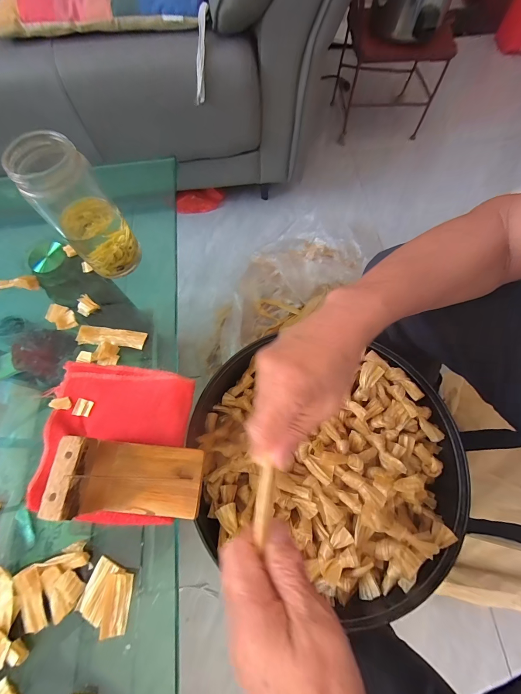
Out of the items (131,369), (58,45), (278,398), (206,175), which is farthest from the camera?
(206,175)

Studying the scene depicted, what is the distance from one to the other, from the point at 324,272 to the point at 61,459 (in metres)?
0.687

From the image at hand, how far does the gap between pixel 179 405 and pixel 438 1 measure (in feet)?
5.544

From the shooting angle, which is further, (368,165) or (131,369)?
(368,165)

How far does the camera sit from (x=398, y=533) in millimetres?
314

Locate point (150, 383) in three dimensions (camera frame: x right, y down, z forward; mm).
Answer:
(-124, 40, 329)

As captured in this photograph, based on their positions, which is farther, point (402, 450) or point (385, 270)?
point (402, 450)

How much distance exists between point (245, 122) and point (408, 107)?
761mm

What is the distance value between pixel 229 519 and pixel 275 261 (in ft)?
1.981

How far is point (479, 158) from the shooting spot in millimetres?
1257

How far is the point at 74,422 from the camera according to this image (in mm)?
315

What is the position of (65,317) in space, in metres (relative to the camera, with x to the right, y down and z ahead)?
(-0.242, -0.038, 0.360)

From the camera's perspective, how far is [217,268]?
878mm

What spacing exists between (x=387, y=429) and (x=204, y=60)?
2.411 feet

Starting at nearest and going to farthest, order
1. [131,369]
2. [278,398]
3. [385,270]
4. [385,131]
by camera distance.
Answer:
[278,398] < [385,270] < [131,369] < [385,131]

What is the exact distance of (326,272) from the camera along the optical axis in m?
0.765

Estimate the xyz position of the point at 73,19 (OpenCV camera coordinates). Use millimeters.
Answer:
(-341, -600, 515)

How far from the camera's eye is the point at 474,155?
1240 millimetres

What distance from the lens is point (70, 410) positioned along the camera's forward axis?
0.319m

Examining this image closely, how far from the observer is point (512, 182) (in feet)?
4.640

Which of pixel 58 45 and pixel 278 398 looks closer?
pixel 278 398

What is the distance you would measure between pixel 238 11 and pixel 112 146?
1.234ft

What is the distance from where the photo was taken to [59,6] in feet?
1.675
